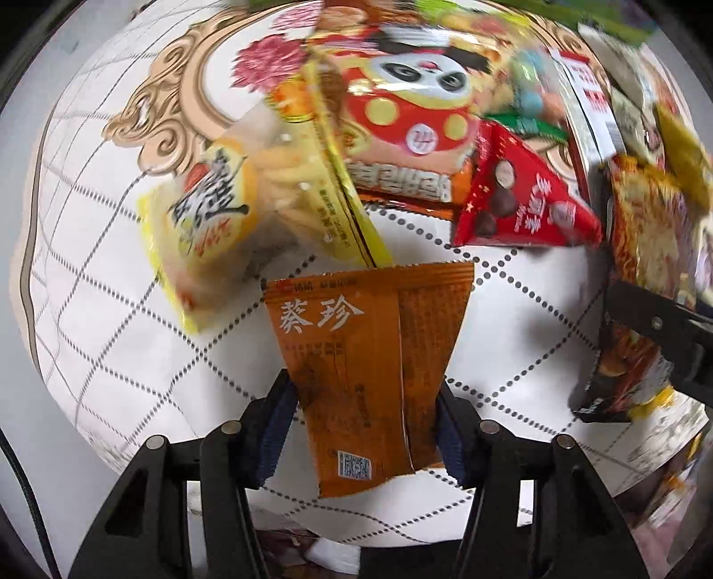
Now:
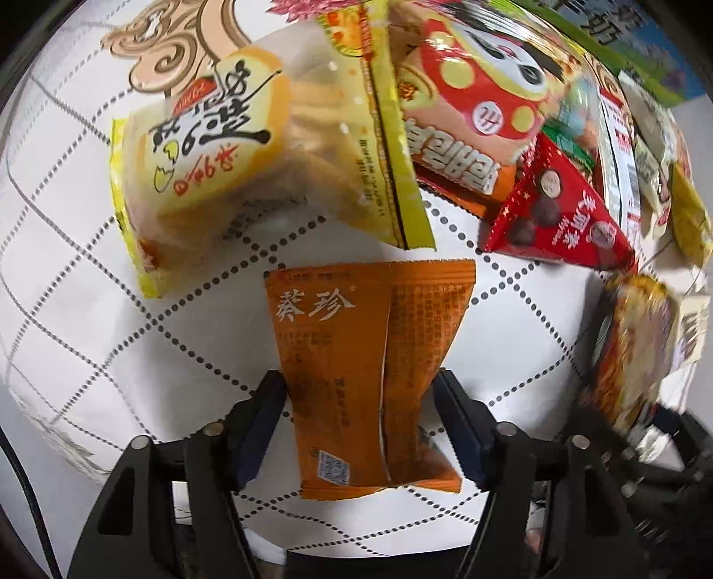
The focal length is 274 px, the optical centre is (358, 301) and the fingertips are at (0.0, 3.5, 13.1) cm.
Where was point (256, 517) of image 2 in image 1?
[302, 514]
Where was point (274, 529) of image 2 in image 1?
[323, 525]
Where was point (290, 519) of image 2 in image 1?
[334, 514]
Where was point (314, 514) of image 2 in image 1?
[353, 507]
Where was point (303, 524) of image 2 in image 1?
[349, 519]
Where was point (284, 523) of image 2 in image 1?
[330, 518]
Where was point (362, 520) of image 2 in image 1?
[398, 509]
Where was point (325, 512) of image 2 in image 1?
[365, 505]
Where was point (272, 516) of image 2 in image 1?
[316, 513]
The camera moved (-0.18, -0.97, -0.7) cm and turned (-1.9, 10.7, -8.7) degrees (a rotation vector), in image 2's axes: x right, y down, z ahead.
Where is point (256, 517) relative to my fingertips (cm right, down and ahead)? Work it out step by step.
Same point in image 1: (302, 514)
Lens distortion: too large to triangulate
Depth by eye ≈ 13.6 cm
Right of the camera ≈ -7.0 cm
Down from the camera ≈ 14.9 cm
From the fingertips = (right, down, depth) - fingertips = (-7.0, 14.9, 13.6) - (0.0, 3.5, 13.1) = (-7.0, 11.4, 0.5) cm
Would closing now pinch that exact spot? no
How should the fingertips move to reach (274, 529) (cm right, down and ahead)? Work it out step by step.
Same point in image 1: (323, 525)
Lens distortion: too large to triangulate
Depth by eye ≈ 13.9 cm
Right of the camera ≈ -6.0 cm
Down from the camera ≈ 16.4 cm
From the fingertips = (right, down, depth) - fingertips = (-6.0, 16.4, 13.9) - (0.0, 3.5, 13.1) = (-6.0, 12.9, 0.8) cm
Would closing now pinch that exact spot? no
